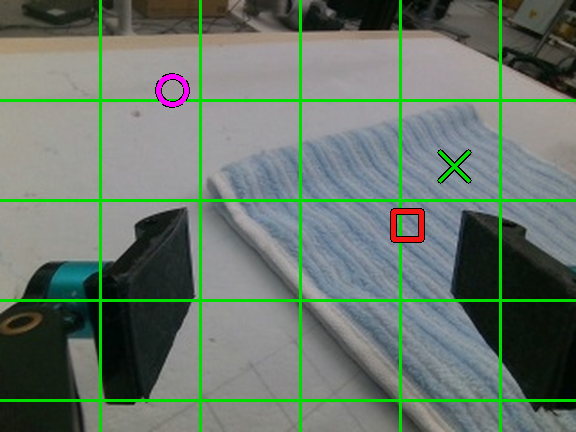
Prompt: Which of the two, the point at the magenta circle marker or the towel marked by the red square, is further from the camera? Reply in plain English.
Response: The point at the magenta circle marker, it's more distant.

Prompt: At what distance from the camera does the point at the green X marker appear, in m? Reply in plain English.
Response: Roughly 0.290 m.

